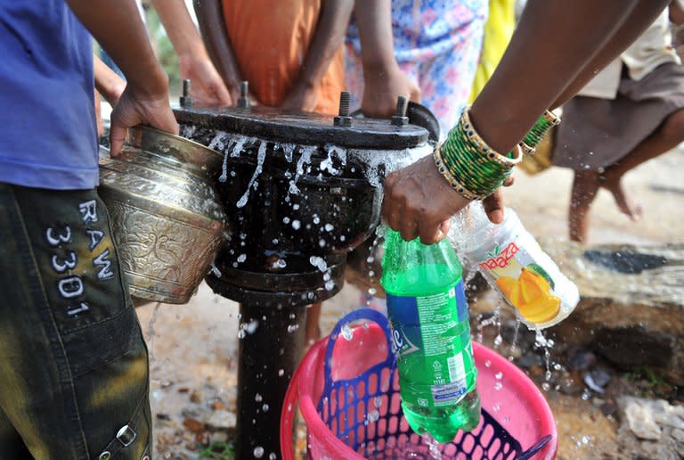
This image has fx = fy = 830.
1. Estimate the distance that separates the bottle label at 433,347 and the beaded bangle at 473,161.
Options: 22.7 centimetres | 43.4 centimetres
22.7 centimetres
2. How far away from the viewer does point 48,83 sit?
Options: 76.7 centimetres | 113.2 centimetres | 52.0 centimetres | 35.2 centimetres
76.7 centimetres
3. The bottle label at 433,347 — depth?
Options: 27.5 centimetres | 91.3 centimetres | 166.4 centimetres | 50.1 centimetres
91.3 centimetres
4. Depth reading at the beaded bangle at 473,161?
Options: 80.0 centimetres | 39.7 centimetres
80.0 centimetres
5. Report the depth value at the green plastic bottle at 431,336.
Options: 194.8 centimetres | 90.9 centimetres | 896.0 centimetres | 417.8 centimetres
90.9 centimetres
